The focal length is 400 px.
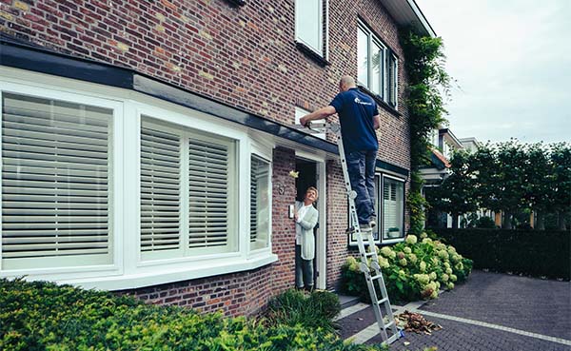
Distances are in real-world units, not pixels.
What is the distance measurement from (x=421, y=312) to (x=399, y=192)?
514 cm

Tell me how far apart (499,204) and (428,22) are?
6160mm

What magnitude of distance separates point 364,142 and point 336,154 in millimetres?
2438

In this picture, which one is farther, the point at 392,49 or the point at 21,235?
the point at 392,49

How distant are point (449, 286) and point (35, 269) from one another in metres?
8.25

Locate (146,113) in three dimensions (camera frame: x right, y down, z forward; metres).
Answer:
(-1.36, -0.60, 3.86)

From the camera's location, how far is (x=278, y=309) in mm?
5648

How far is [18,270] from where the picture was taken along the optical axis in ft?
10.3

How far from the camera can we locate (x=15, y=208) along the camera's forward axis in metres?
3.19

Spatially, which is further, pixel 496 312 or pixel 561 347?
pixel 496 312

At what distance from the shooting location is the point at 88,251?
3.55 meters

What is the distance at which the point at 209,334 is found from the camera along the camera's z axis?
2.07 meters

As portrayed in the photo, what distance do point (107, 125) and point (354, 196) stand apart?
2828 millimetres

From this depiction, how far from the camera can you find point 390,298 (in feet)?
24.7

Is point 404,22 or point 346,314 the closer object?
point 346,314

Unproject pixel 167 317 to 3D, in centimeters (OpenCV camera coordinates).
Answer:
(-70, 84, 236)

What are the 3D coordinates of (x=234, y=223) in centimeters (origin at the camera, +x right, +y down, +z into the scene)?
(-64, 60, 501)

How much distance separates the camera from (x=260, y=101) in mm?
5902

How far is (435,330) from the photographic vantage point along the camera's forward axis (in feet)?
19.0

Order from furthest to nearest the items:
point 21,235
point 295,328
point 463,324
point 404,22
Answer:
point 404,22, point 463,324, point 21,235, point 295,328

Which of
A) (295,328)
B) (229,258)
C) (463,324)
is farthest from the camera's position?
(463,324)

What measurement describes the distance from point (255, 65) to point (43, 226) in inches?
141

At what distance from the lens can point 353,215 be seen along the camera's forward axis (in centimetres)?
484
